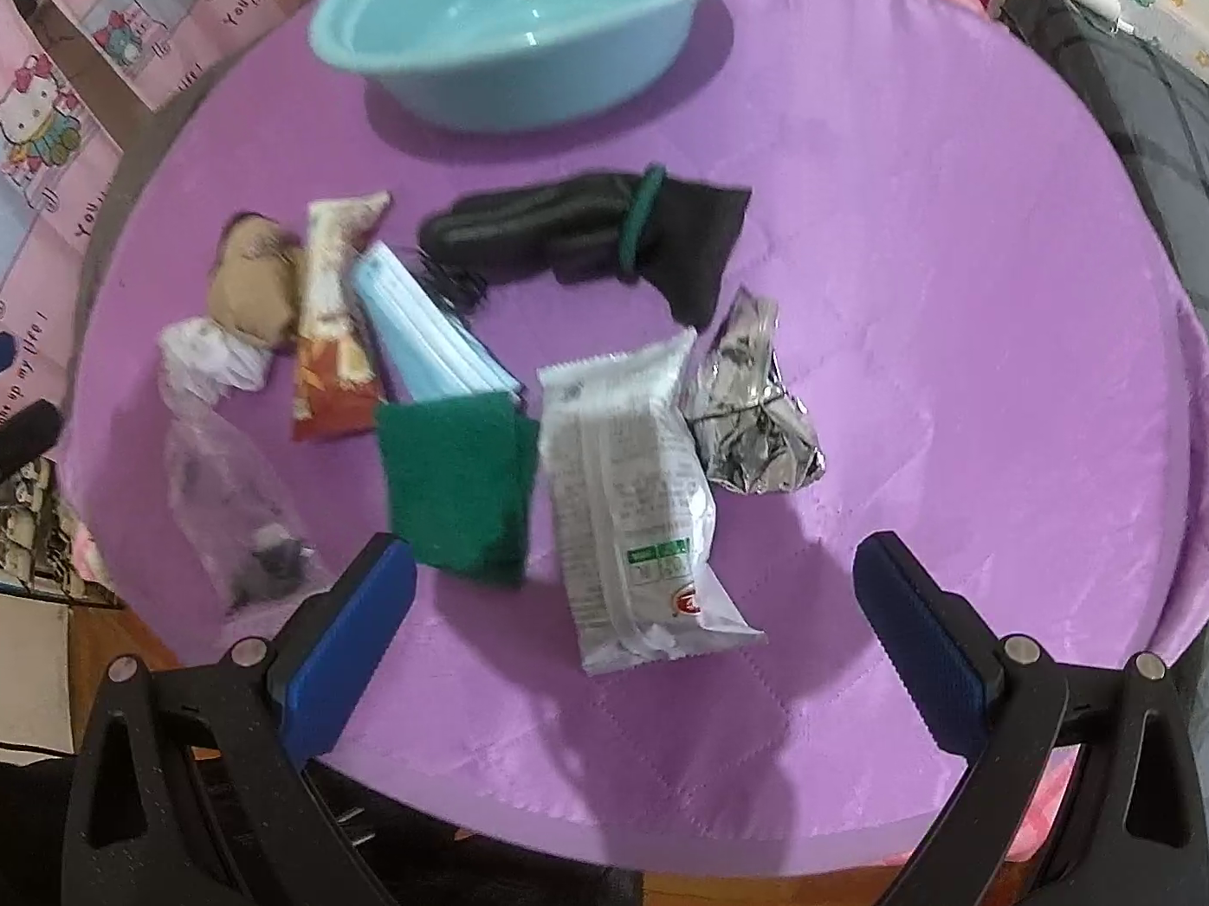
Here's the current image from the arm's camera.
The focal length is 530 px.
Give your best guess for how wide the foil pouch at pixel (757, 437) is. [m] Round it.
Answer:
0.04 m
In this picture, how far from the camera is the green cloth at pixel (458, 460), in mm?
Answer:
207 mm
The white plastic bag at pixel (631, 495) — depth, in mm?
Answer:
184 mm
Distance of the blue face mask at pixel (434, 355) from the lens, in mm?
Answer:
208 mm
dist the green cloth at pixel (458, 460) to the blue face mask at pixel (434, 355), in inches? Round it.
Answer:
2 in
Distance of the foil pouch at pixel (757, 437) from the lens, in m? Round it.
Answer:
0.19 m
